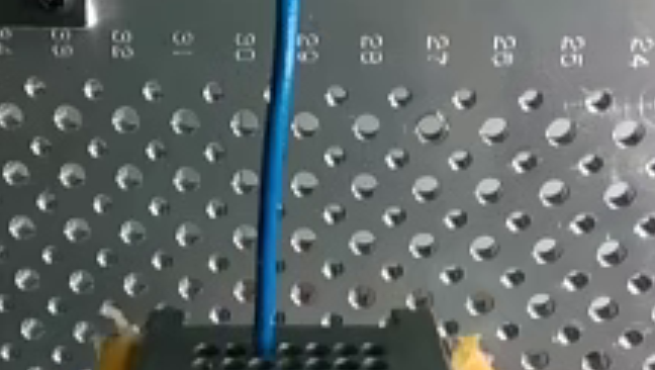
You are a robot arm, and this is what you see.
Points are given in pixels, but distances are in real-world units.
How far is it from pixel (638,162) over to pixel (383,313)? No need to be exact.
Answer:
10 cm.
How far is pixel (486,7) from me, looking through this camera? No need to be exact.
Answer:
28 cm.
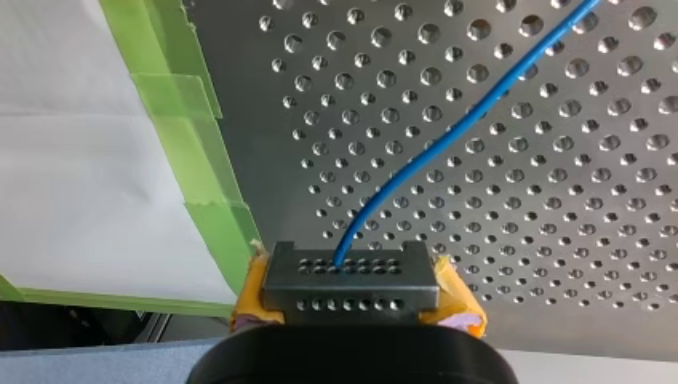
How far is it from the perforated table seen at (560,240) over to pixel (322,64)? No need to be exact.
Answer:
17 cm.
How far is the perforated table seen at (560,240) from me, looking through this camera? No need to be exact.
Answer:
28 cm.
